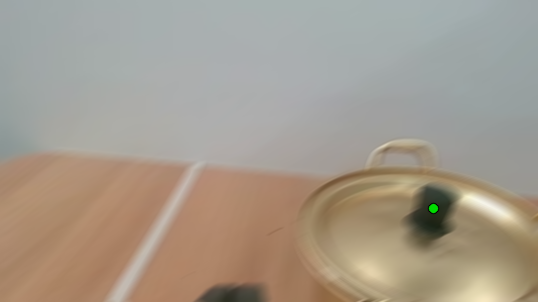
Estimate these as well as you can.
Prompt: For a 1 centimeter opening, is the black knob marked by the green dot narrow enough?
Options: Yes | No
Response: No

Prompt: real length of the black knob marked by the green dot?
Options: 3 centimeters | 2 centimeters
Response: 3 centimeters

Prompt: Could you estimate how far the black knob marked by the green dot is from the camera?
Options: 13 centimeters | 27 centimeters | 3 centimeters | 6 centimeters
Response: 27 centimeters

